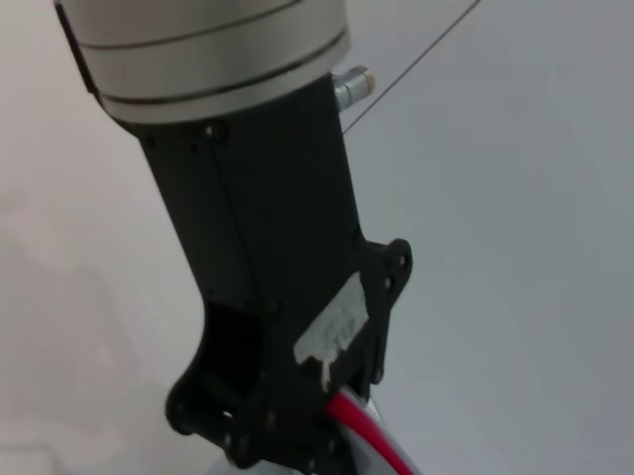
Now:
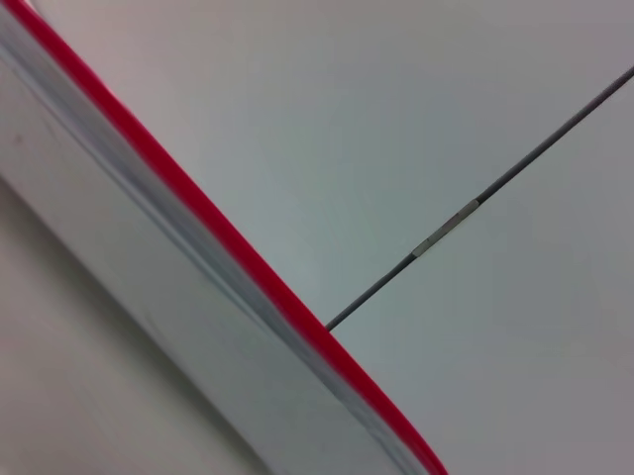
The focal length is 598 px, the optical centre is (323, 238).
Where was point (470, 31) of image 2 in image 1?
out of view
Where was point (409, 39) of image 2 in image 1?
out of view
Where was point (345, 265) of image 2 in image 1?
out of view
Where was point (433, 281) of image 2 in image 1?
out of view
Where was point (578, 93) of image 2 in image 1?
out of view
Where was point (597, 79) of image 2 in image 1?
out of view
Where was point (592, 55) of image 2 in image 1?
out of view
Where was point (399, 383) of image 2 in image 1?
out of view
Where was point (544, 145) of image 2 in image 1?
out of view
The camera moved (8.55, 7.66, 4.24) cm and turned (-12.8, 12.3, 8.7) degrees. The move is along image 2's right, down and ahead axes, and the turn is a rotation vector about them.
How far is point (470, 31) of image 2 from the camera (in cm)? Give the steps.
In image 1: out of view, so can't triangulate
Estimated depth ≈ 32.0 cm
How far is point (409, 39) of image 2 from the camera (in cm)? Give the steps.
In image 1: out of view, so can't triangulate
Estimated depth ≈ 33.7 cm
